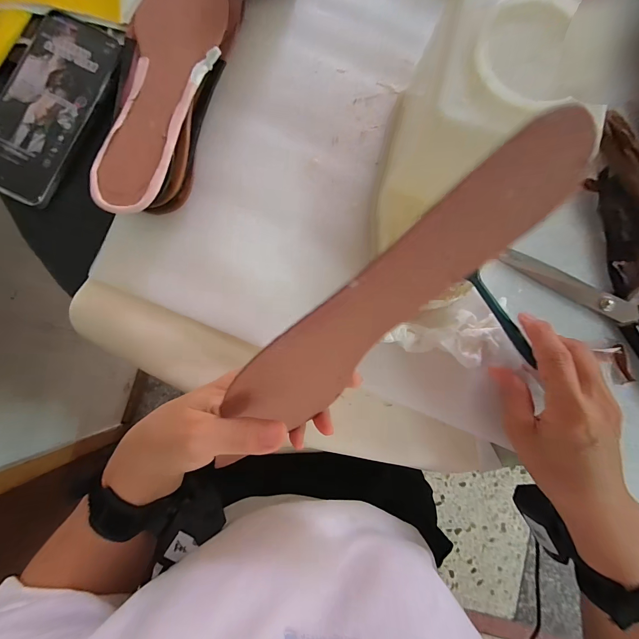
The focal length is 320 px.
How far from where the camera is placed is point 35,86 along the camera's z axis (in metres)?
0.266

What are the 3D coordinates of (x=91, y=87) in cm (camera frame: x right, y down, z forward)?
(-20.3, -20.5, 27.1)

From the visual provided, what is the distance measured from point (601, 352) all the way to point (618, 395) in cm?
4.1

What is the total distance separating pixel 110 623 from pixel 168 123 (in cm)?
33.0

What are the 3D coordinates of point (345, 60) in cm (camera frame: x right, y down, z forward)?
(2.2, -24.5, 30.8)

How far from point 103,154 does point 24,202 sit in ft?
0.302

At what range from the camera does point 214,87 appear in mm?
275

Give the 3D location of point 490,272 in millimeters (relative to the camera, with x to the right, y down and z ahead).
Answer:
(150, -42, 292)

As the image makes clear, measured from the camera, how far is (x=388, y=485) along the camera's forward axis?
37.6 cm

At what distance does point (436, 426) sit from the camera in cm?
28.5

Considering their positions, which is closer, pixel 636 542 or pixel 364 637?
pixel 364 637

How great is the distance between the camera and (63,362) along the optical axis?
54.9 cm

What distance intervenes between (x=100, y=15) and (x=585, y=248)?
489mm

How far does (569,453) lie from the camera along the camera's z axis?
0.220 m

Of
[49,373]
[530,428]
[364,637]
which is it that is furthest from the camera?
[49,373]

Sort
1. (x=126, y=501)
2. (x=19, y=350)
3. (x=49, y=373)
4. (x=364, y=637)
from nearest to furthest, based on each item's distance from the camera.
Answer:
(x=364, y=637), (x=126, y=501), (x=19, y=350), (x=49, y=373)

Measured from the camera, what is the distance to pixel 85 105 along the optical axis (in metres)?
0.270

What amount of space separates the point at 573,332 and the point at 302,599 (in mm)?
297

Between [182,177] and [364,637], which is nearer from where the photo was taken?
[364,637]

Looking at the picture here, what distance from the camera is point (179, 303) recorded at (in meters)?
0.261

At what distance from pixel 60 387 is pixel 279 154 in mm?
596

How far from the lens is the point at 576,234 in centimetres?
30.8

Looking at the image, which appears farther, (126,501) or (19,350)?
(19,350)
